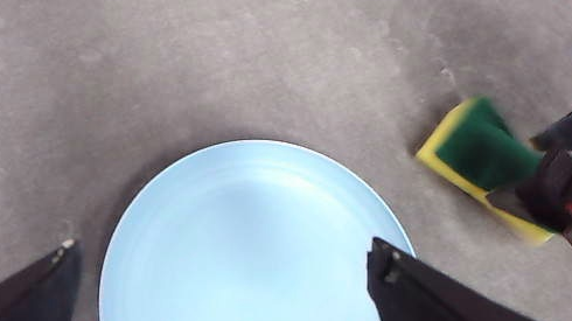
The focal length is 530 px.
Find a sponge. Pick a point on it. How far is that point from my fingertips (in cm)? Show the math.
Where the fingertips would meet: pixel (229, 277), depth: about 12.3 cm
Sponge: pixel (471, 148), depth: about 38.3 cm
Ahead = object depth - fingertip depth = 38.3 - 12.3 = 26.0 cm
Right of the fingertips: about 17.6 cm
Down from the fingertips: about -3.1 cm
Distance = sqrt(ahead^2 + right^2 + down^2) = sqrt(26.0^2 + 17.6^2 + (-3.1)^2) = 31.5 cm
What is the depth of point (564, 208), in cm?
29.6
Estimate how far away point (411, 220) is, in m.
0.383
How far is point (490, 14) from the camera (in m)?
0.471
